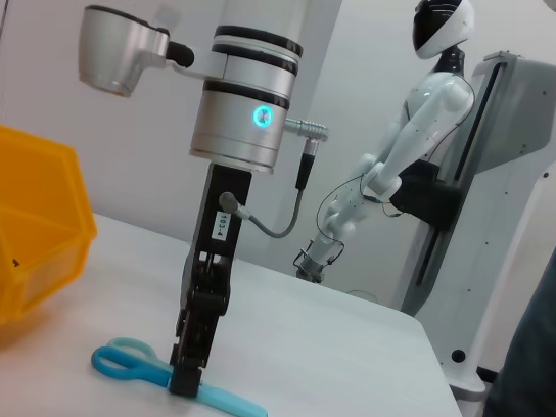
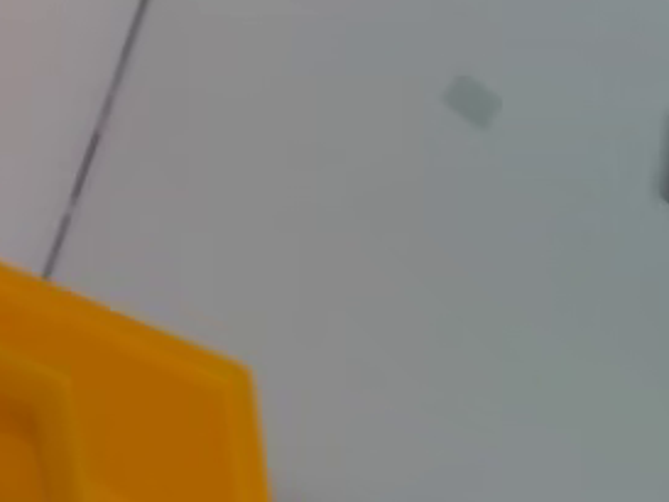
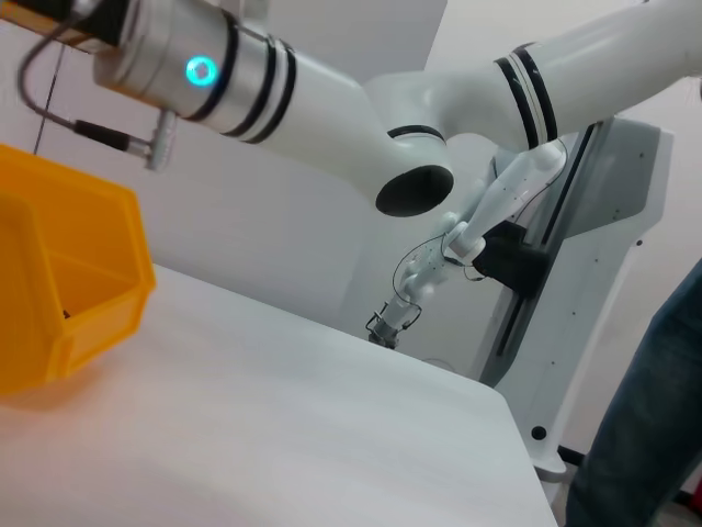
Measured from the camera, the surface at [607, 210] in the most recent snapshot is 1.89 metres away.
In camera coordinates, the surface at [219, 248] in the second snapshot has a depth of 0.87 metres.
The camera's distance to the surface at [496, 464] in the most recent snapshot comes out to 0.54 metres.
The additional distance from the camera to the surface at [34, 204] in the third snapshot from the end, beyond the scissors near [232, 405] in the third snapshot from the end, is 0.08 metres.
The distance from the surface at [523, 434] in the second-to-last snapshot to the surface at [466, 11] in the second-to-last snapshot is 0.24 metres.
